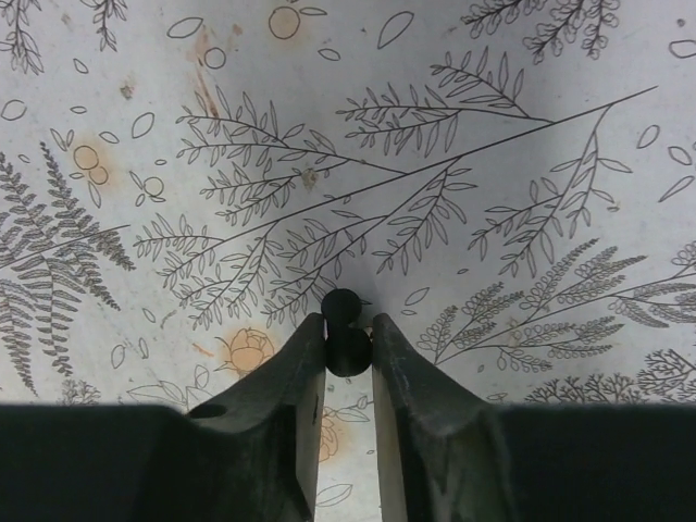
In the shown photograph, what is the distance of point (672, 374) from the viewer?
14.0 centimetres

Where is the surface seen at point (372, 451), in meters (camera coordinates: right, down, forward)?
(0.009, 0.071, 0.174)

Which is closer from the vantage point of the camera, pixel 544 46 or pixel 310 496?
pixel 310 496

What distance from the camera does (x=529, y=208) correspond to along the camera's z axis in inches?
5.14

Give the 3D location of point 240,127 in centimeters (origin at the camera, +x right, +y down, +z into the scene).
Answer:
(-3.1, -3.9, 13.8)

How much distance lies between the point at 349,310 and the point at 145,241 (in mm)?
73

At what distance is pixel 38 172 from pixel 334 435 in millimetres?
138

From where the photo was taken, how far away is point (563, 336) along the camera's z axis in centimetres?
14.3

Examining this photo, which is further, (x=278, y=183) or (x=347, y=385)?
(x=347, y=385)

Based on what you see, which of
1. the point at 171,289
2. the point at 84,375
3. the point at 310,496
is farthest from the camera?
the point at 84,375

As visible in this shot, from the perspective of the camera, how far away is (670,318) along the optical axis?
13.4cm

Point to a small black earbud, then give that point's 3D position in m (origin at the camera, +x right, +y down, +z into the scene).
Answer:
(347,335), at (0.000, 0.023, 0.147)

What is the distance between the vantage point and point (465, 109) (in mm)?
124

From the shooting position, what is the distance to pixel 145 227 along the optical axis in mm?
157

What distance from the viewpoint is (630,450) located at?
0.102ft

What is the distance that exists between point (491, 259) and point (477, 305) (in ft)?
0.051

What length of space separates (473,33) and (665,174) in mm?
62

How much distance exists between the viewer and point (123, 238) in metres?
0.160
